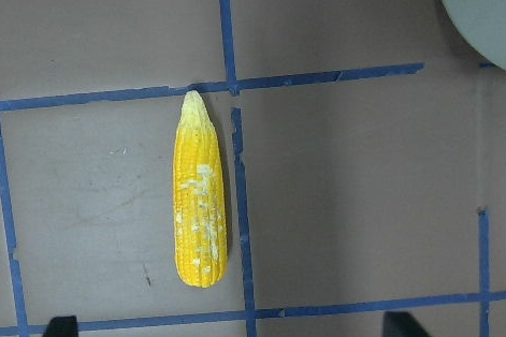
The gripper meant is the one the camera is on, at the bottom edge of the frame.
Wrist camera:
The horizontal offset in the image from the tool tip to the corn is 0.5 cm to the left.
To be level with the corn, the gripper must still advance 28.4 cm.
